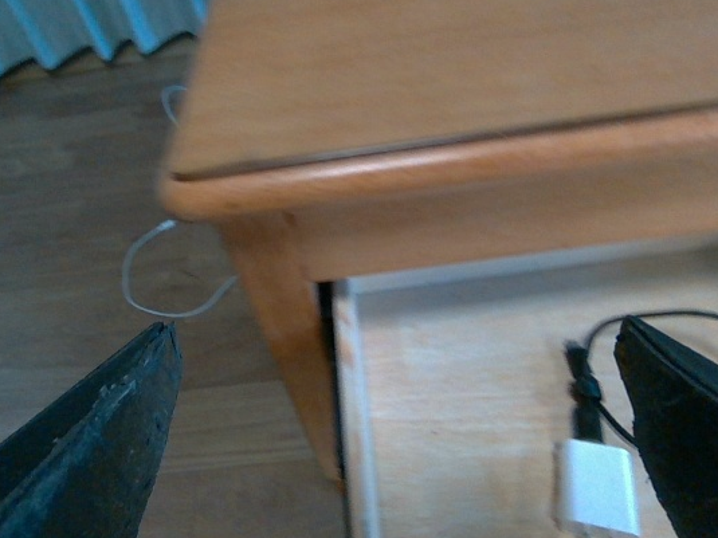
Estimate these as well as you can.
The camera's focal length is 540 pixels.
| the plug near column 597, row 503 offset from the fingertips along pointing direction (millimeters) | 104 |
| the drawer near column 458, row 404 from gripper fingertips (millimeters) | 296 |
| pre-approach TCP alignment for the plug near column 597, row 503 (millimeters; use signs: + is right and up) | 137, -208 |
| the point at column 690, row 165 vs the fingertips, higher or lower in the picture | higher |
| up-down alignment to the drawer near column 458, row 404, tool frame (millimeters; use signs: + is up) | -218 |
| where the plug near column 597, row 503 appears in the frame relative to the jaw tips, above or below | below |
